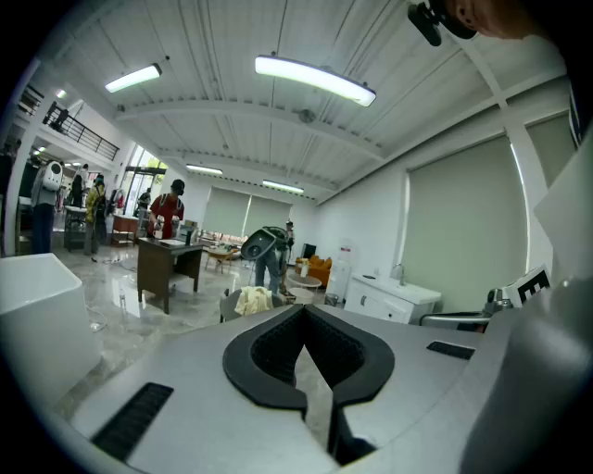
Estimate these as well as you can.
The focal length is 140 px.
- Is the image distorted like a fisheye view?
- Yes, strongly curved with dark corners.
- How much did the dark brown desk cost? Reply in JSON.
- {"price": null, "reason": "can't tell from the photo"}
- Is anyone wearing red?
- Yes, a person by the desk.
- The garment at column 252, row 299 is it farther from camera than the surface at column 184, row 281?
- No.
